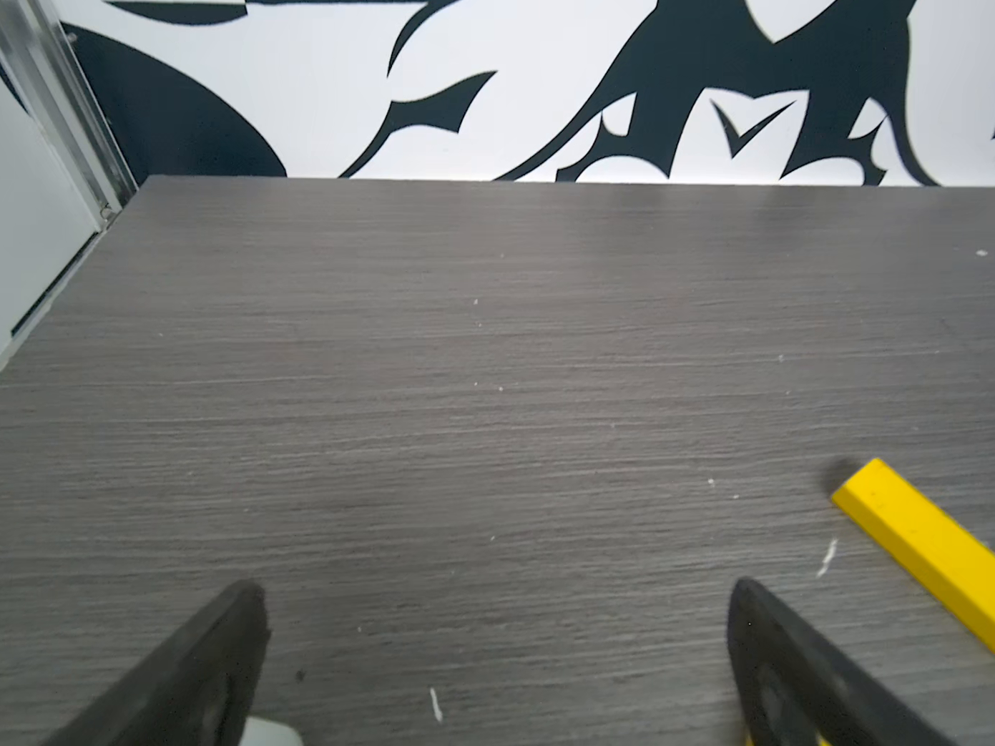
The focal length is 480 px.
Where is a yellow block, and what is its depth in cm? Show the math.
Pixel: (958, 575)
Opposite edges: (938, 600), (987, 548)
Span in pixels = √((987 - 938)² + (600 - 548)²) = 71 px
Actual span ≈ 3.2 cm
Depth = focal length · actual span / span in pixels = 480 · 3.2 / 71 = 21.6 cm
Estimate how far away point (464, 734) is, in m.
0.171
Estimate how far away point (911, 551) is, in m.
0.215
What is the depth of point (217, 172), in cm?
45.2
